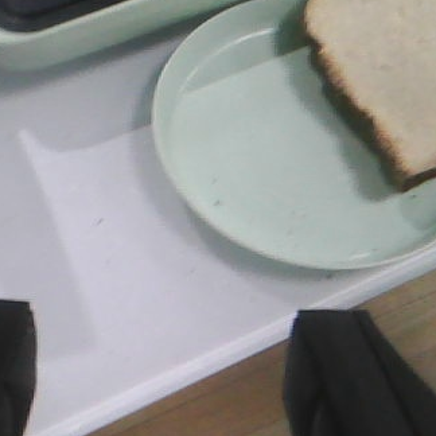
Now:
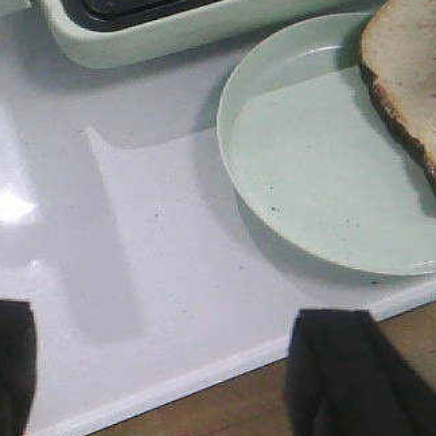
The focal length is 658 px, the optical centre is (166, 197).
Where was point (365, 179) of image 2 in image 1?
[309, 167]
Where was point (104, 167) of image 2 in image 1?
[40, 173]
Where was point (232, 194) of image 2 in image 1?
[174, 192]
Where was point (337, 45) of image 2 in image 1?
[275, 27]
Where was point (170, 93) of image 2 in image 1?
[104, 89]
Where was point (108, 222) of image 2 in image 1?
[47, 232]
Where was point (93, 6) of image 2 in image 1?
[11, 5]
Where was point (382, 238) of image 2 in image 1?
[329, 228]
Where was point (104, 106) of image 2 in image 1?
[36, 108]
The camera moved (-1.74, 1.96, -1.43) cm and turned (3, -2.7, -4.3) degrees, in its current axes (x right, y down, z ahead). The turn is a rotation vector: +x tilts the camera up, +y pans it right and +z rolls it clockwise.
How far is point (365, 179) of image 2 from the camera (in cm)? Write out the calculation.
In image 1: (309, 167)
Lens distortion: small
With the camera's turn undone = (309, 167) rotated by (-3, 2.7, 4.3) degrees = (342, 213)
Disparity in y = 213 - 179 = 34 px
Pixels from centre = 213 - 197 = 16 px
Depth = (focal length * move down - pixels from centre * move ahead) / disparity = (658 * 1.96 - 16 * (-1.43)) / 34 = (1289.68 - (-22.88)) / 34 = 1312.56 / 34 = 38.6 cm
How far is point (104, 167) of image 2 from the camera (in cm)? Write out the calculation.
In image 1: (40, 173)
Lens distortion: small
With the camera's turn undone = (40, 173) rotated by (-3, 2.7, 4.3) degrees = (73, 199)
Disparity in y = 199 - 167 = 32 px
Pixels from centre = 199 - 197 = 2 px
Depth = (focal length * move down - pixels from centre * move ahead) / disparity = (658 * 1.96 - 2 * (-1.43)) / 32 = (1289.68 - (-2.86)) / 32 = 1292.54 / 32 = 40.4 cm
